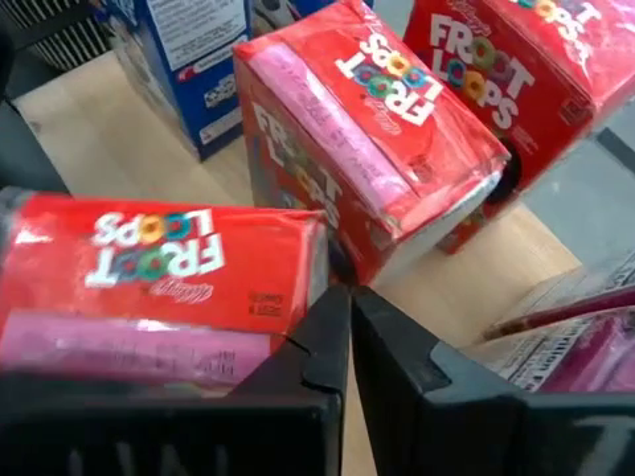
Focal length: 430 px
The range from the camera to the spot at pixel [610, 220] is 1.3 m.
The photo places the spot at pixel [237, 249] at a depth of 0.1 m.
The spot at pixel [574, 250] has a depth from the camera of 1.3 m.
Depth-wise, of the spot at pixel [586, 181] and the spot at pixel [27, 73], the nearer is the spot at pixel [27, 73].
Straight-line distance, the spot at pixel [610, 220] to the spot at pixel [351, 225]: 1.5 m.
The spot at pixel [569, 197] appears at a camera distance of 1.3 m.
